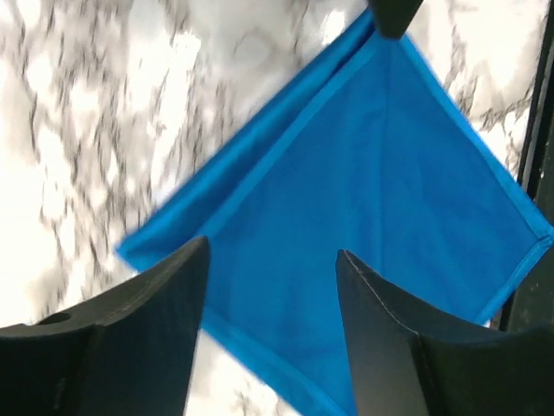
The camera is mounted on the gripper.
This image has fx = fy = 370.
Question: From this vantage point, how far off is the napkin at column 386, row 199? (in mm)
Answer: 263 millimetres

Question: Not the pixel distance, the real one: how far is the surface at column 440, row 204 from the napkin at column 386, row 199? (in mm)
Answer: 45 millimetres

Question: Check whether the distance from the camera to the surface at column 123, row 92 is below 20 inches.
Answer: yep

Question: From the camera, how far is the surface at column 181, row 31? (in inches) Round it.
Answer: 9 inches

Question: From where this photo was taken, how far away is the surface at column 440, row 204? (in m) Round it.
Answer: 0.27 metres

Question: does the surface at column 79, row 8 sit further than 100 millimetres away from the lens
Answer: yep

